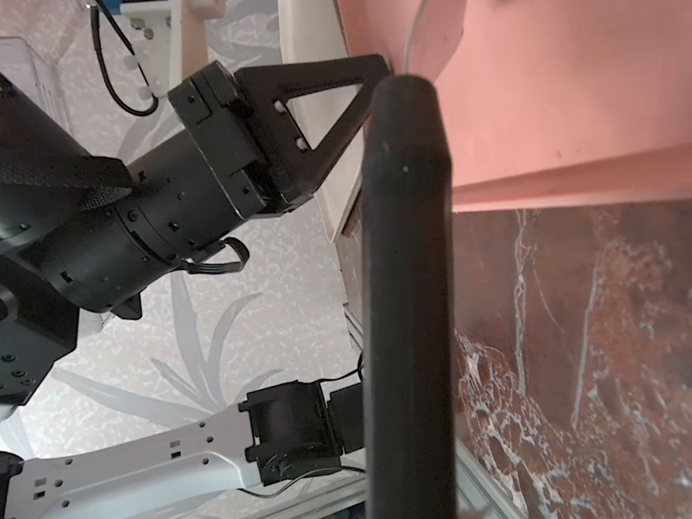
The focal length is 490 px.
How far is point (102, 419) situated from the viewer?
799mm

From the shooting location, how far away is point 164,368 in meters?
0.806

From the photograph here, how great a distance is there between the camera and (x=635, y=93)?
0.346ft

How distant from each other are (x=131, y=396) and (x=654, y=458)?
801 millimetres

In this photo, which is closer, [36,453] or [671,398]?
[671,398]

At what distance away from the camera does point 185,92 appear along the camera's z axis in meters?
0.241

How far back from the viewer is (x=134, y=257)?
276 mm

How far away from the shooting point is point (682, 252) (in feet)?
0.345

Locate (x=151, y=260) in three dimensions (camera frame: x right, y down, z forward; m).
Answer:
(-0.101, 0.001, 0.278)

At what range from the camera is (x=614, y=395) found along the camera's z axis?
14.4 centimetres

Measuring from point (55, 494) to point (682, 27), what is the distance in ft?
1.687

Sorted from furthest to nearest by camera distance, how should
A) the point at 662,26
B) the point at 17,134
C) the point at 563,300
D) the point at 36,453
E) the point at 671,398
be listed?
the point at 36,453 > the point at 17,134 > the point at 563,300 > the point at 671,398 > the point at 662,26

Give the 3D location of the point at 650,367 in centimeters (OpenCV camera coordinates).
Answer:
(8.5, 2.8, 12.5)

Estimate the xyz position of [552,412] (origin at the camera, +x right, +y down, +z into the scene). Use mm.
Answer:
(84, 58, 186)

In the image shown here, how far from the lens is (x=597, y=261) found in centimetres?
13.8

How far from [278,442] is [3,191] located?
0.308 meters

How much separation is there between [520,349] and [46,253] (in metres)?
0.240

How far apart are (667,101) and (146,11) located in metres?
0.261

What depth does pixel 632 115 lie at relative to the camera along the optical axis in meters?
0.108

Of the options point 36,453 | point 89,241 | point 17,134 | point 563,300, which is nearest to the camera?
point 563,300

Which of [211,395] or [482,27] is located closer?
[482,27]

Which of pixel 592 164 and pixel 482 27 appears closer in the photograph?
pixel 592 164

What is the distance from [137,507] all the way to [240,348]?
0.377 metres
